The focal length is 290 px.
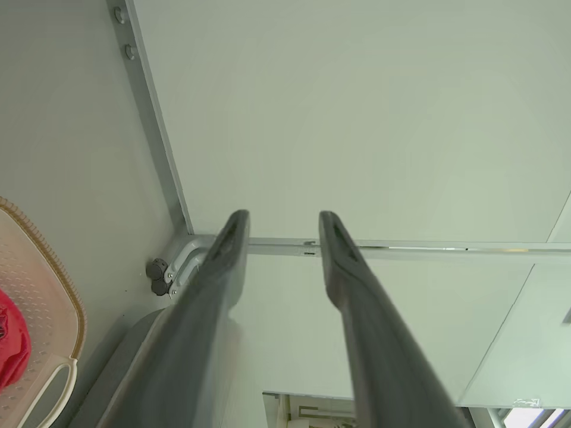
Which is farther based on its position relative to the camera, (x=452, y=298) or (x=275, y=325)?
(x=275, y=325)

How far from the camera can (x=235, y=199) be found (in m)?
0.916

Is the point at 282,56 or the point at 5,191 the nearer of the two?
the point at 5,191

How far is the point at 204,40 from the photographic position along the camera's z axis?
0.663 metres

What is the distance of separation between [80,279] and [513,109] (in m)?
1.061

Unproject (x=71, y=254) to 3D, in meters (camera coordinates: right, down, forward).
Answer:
(-0.445, 0.084, 0.584)

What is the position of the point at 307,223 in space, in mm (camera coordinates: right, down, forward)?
(71, 30, 945)

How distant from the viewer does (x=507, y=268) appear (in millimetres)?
962

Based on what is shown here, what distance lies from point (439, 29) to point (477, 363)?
4.320 feet

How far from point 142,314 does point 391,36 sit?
974 mm

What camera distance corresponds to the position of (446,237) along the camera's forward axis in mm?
927

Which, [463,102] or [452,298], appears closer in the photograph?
[463,102]

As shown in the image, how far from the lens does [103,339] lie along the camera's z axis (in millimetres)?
688

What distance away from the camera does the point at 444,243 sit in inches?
36.96

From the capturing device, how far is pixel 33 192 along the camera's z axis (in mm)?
496

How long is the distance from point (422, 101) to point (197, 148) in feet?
1.975

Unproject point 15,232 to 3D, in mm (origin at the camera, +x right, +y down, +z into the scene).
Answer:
(-336, 23, 342)

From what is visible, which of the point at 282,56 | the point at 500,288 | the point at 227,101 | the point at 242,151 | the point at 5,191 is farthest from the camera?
the point at 500,288

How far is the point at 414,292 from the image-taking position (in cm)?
107.1

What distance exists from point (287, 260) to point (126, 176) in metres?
0.582

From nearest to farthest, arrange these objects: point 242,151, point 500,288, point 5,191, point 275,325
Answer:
point 5,191
point 242,151
point 500,288
point 275,325

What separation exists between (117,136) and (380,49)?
668mm

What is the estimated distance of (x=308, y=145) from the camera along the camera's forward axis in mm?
793
